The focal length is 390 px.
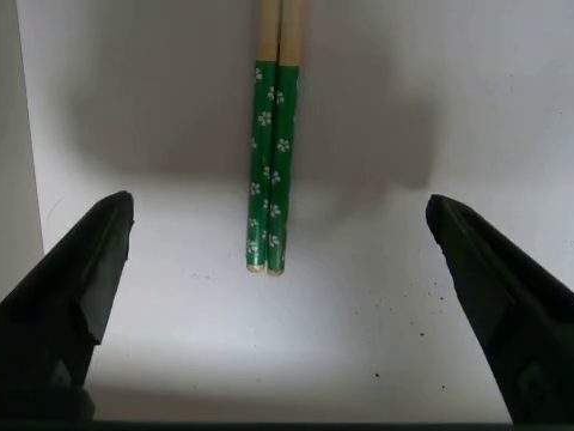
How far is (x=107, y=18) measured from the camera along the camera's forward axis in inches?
4.89

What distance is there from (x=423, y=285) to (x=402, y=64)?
8.6cm

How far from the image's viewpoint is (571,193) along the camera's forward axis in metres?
0.15

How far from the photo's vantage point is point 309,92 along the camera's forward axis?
0.14m

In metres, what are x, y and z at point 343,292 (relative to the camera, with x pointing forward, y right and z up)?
(0.164, 0.023, -0.032)

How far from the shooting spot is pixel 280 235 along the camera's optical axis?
0.479 ft

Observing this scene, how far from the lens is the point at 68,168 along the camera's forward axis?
14.1 cm

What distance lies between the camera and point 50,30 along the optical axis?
12.4 cm

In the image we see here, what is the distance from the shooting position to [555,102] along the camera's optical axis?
0.469ft

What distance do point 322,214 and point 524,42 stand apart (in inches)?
3.49

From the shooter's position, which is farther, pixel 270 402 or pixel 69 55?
pixel 270 402

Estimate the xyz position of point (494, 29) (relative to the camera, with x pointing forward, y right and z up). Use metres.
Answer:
(0.134, 0.068, 0.062)

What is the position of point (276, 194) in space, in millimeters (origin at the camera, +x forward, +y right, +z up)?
(141, -4, 7)

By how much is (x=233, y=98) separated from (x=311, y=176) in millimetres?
40

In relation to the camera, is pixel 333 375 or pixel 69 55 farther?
pixel 333 375

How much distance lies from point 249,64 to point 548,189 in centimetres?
11.9

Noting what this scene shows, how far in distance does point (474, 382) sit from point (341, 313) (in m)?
0.07

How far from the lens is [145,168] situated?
14.2 centimetres

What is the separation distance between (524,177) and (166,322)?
0.15 meters

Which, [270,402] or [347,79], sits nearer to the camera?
[347,79]

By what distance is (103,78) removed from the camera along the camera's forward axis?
131 millimetres
